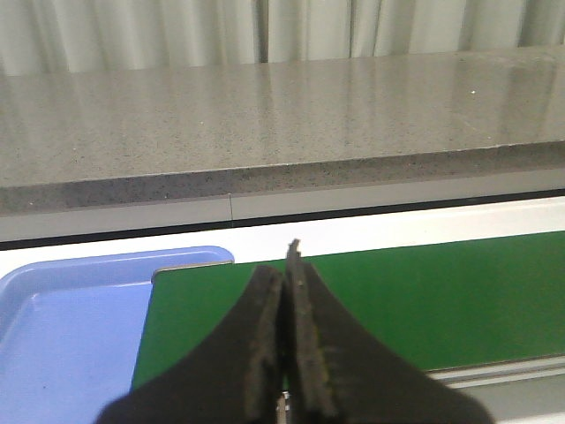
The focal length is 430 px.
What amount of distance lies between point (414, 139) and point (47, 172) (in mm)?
511

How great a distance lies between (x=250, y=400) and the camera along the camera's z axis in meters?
0.062

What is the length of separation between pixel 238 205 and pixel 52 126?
1.206 ft

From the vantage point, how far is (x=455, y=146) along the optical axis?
0.612 metres

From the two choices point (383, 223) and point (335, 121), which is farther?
point (335, 121)

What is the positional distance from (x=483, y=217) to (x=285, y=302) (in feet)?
1.930

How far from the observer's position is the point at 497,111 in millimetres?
726

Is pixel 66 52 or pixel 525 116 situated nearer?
pixel 525 116

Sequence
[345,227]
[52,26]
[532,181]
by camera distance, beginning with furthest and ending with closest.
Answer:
[52,26] → [532,181] → [345,227]

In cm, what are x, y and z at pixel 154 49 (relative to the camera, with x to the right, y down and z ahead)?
(-31.0, -34.6, 105.3)

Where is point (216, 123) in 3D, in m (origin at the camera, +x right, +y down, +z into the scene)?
(-0.111, -0.115, 0.722)

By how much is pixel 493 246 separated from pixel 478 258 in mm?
29

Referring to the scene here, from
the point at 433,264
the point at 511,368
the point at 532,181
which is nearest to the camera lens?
the point at 511,368

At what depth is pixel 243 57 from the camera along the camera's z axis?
3.546 ft

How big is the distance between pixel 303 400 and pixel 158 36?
3.591 feet

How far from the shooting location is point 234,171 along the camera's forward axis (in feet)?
1.883

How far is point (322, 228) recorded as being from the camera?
2.001 ft

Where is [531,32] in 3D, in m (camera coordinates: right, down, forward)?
(0.674, -0.434, 1.183)

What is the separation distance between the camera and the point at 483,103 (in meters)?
0.766

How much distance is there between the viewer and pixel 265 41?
42.67 inches

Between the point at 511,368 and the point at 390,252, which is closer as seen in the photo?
the point at 511,368

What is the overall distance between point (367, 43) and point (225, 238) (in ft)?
2.392

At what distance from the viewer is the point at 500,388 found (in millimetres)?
338
